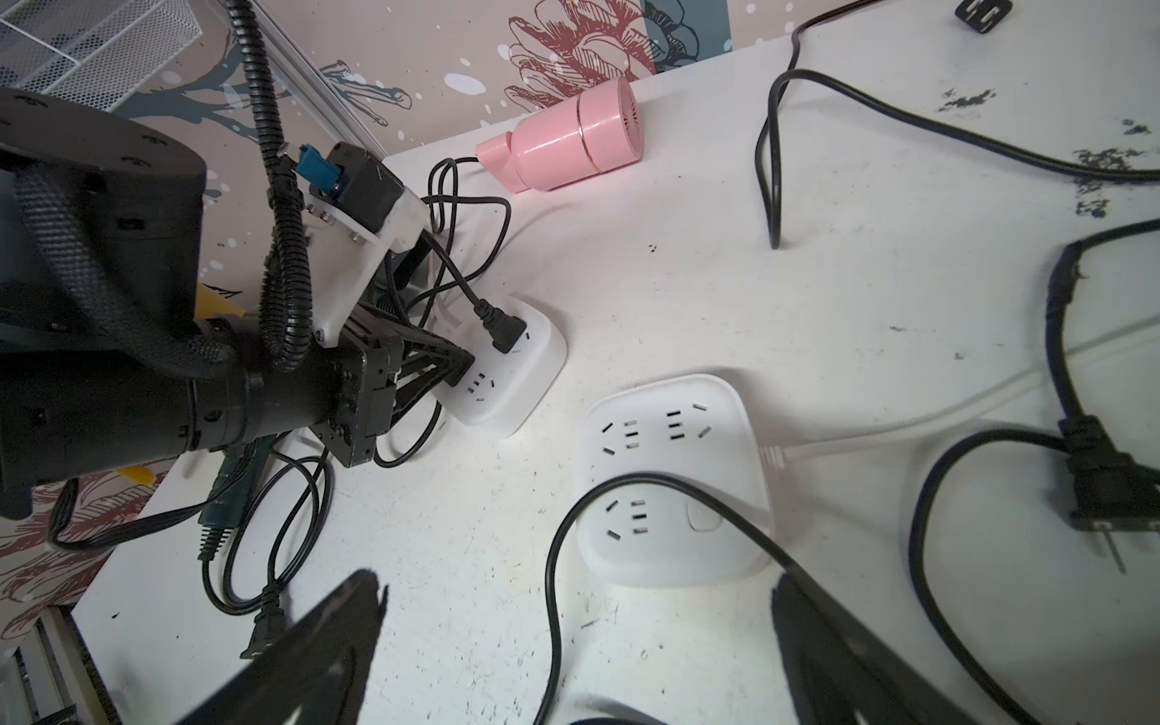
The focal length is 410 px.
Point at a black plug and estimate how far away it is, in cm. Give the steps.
Pixel: (505, 325)
Endpoints: (475, 313), (518, 340)
Span in the image = sqrt((518 - 475)^2 + (340 - 313)^2) = 51 px
Real span: about 3.7 cm
Distance from the camera = focal length * real span / span in the image = 410 * 3.7 / 51 = 29.7 cm
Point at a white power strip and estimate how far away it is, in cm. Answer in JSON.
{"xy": [670, 426], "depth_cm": 22.2}
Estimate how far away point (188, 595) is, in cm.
38.0
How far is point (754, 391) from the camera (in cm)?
24.1
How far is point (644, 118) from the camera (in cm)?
42.9
